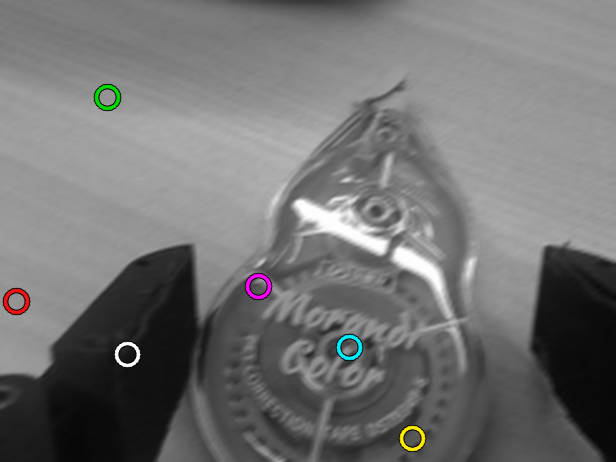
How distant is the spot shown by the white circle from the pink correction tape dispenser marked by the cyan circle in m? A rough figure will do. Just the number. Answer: 0.03
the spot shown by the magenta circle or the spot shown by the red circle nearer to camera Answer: spot shown by the magenta circle
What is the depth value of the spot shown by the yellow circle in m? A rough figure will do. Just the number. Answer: 0.08
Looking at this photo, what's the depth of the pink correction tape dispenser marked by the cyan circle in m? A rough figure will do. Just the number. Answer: 0.08
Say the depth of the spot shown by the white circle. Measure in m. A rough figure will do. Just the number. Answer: 0.06
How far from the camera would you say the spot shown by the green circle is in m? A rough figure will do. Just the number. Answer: 0.14
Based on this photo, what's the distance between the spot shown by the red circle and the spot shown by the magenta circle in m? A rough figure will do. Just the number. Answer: 0.06
